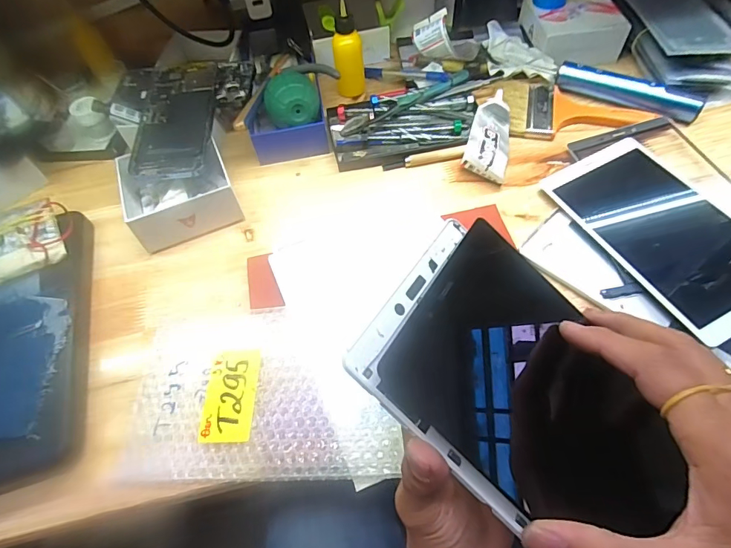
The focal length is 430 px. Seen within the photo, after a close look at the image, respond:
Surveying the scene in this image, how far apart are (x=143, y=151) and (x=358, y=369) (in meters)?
0.372

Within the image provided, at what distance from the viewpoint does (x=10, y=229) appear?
16.01 inches

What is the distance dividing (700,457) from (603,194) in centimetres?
30.8

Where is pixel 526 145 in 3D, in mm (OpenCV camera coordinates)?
(177, -142, 471)

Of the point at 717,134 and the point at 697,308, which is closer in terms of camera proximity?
the point at 697,308

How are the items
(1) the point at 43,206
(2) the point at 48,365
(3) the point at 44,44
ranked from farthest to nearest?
(3) the point at 44,44, (1) the point at 43,206, (2) the point at 48,365

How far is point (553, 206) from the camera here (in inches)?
16.54

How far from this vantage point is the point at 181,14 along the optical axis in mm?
548

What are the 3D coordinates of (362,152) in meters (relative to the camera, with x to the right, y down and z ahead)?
(-0.003, -0.133, 0.468)

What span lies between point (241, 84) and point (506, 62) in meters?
0.320

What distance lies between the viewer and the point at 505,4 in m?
0.563

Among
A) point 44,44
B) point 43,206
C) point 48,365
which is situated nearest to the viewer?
point 48,365

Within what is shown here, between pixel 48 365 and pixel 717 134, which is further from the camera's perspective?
pixel 717 134

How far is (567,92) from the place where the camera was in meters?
0.506

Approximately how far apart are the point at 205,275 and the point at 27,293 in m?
0.150

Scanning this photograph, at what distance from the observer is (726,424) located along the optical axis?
17.0 centimetres

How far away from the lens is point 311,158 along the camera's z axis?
48.7 centimetres

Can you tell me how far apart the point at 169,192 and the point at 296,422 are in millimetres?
280

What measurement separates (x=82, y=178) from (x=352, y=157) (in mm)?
324

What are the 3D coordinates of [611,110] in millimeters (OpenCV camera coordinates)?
(276, -184, 479)

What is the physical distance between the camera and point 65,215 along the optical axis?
1.416ft

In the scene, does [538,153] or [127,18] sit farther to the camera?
[127,18]

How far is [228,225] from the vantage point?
0.438 m
